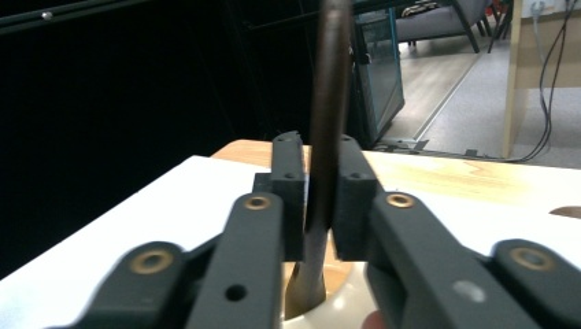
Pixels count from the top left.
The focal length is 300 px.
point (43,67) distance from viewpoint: 89 centimeters
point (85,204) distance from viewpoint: 104 centimeters
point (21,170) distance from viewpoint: 90 centimeters
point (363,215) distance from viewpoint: 9 centimeters
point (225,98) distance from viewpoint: 136 centimeters
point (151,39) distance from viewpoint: 109 centimeters
